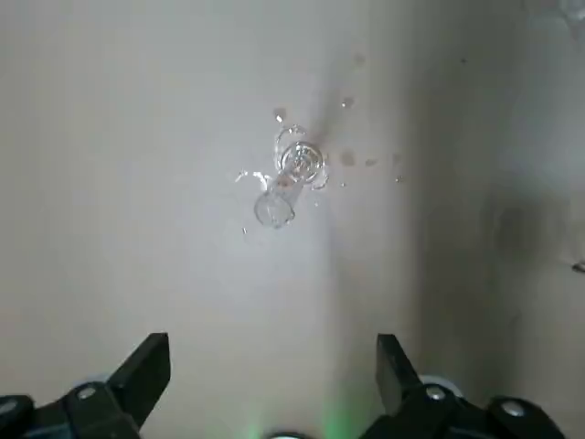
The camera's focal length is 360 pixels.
Input: Check the distance from my fingertips to the cylinder at (285, 179).
Output: 38.4 cm
